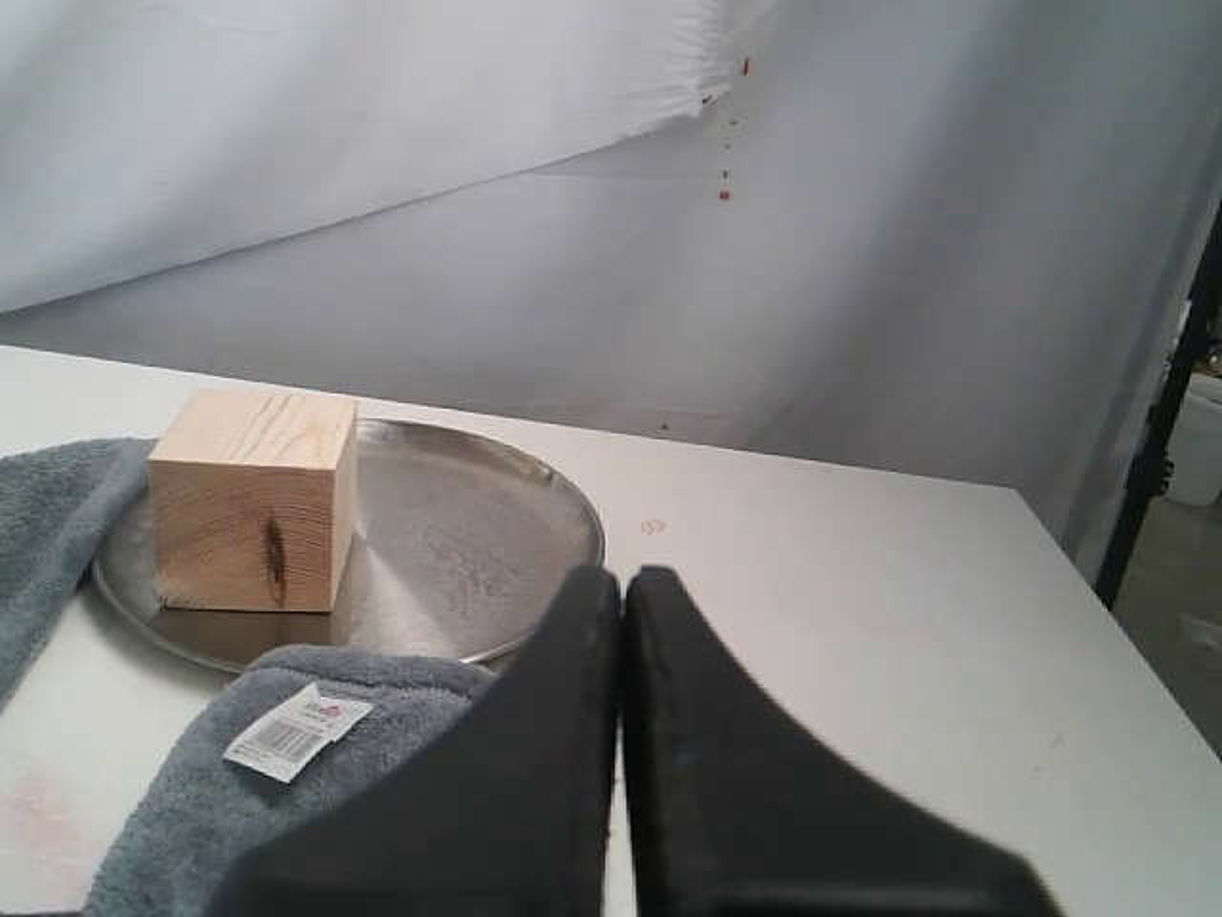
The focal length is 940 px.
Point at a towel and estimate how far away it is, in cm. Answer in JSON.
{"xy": [205, 810], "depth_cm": 29.1}
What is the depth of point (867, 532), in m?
0.64
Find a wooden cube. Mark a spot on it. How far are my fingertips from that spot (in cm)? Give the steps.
Where the fingertips would meet: at (622, 685), depth ~ 12.0 cm
Wooden cube: at (252, 472), depth ~ 43.2 cm
Forward = object depth - fingertip depth = 43.2 - 12.0 = 31.2 cm
Right of the fingertips ~ -16.5 cm
Down from the fingertips ~ -1.0 cm
Straight-line distance = sqrt(forward**2 + right**2 + down**2) = sqrt(31.2**2 + (-16.5)**2 + (-1.0)**2) = 35.3 cm
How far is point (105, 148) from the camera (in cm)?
94.4
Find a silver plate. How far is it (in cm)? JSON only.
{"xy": [472, 530], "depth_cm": 55.6}
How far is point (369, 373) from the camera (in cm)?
104.3
